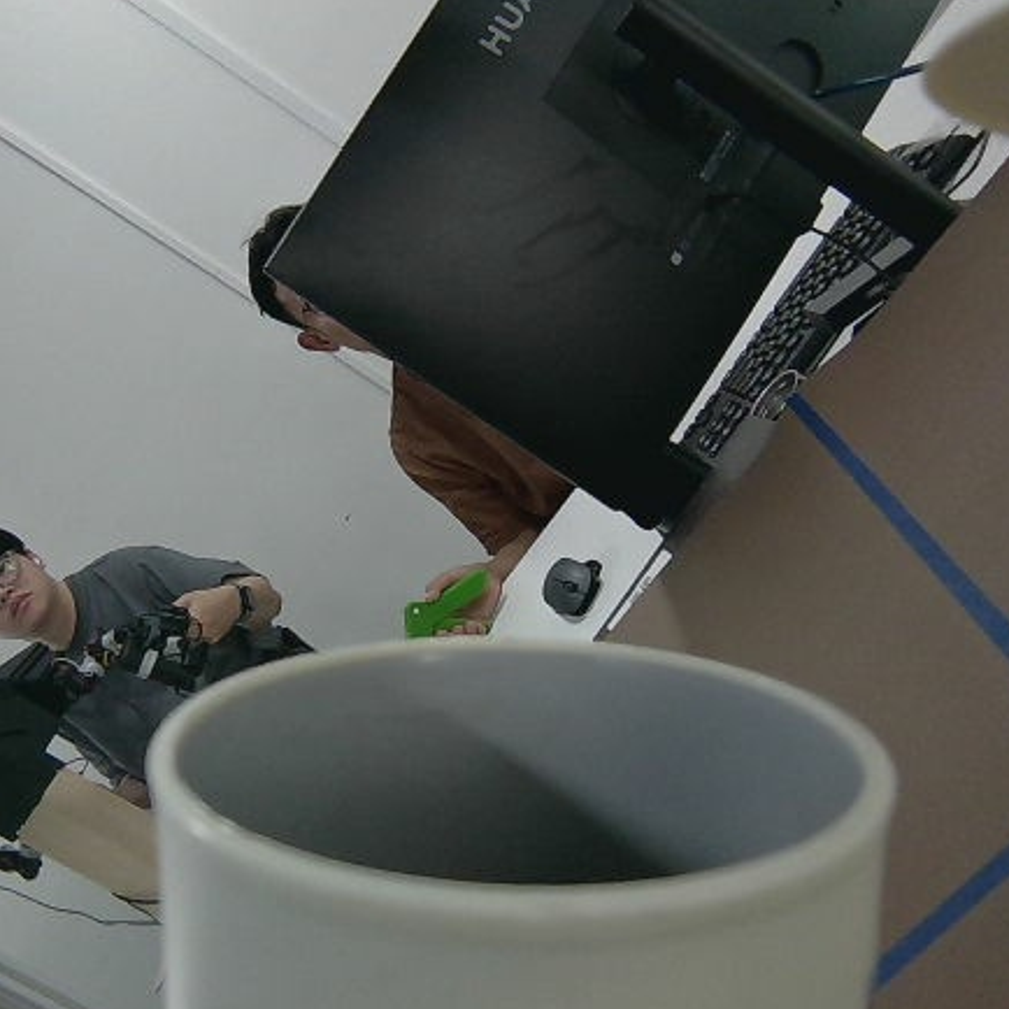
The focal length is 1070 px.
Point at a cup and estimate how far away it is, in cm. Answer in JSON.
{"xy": [461, 863], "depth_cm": 15.9}
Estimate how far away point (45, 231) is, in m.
2.619
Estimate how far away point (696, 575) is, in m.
0.697
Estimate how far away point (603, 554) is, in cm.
121.7
